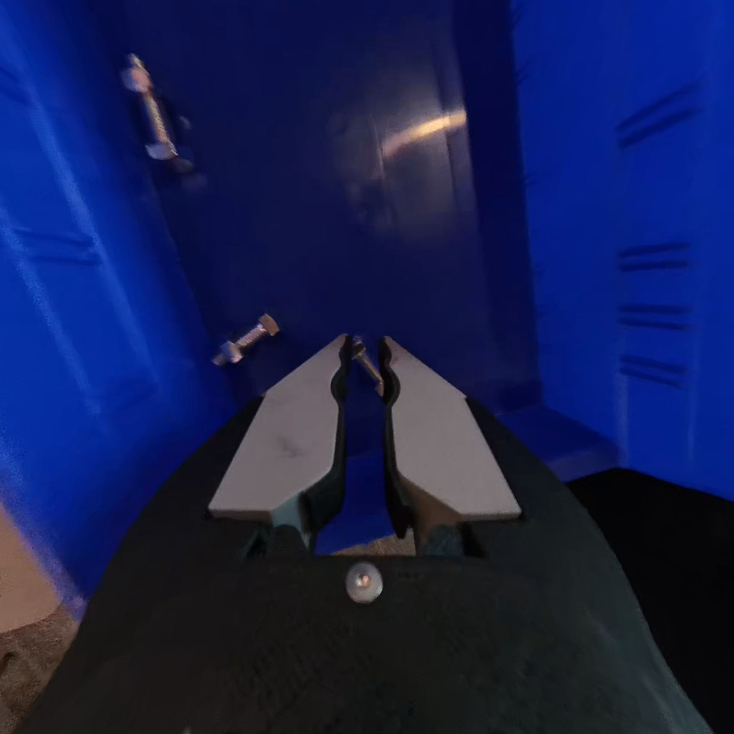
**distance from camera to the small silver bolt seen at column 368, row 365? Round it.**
approximately 7 inches

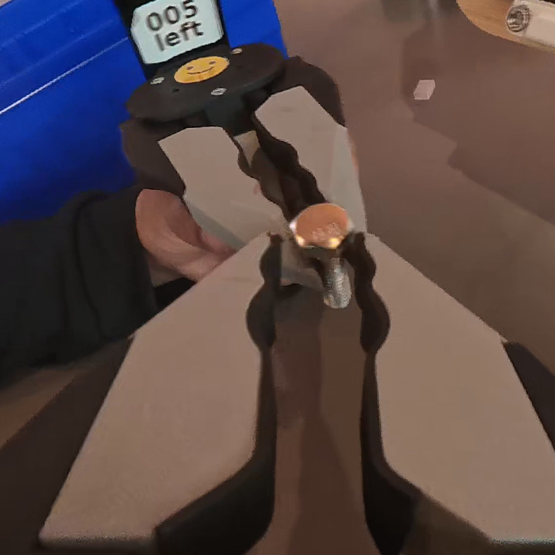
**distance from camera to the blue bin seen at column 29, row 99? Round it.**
approximately 14 inches

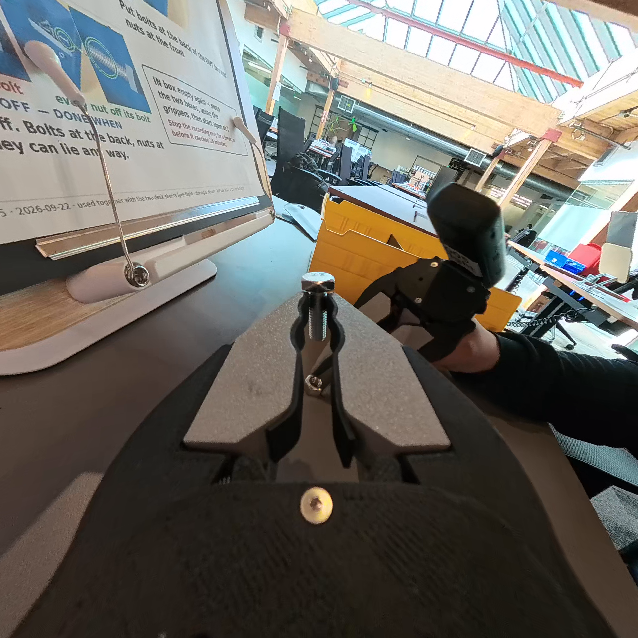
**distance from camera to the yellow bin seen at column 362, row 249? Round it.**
approximately 13 inches

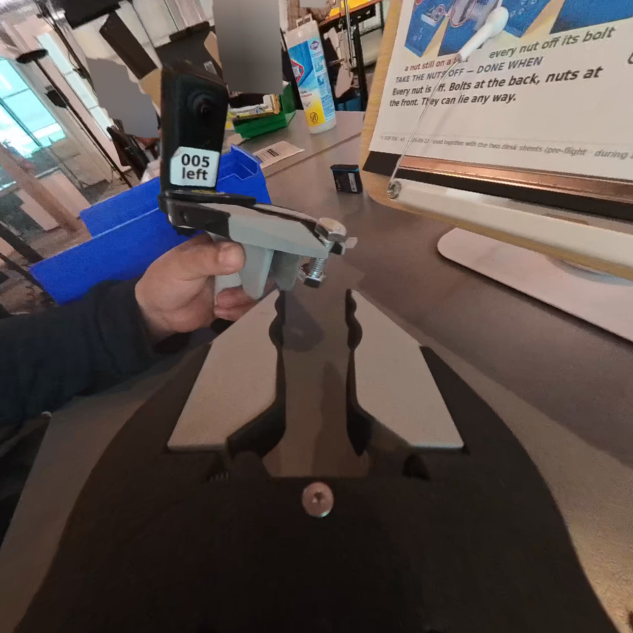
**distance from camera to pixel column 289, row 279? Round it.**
approximately 8 inches

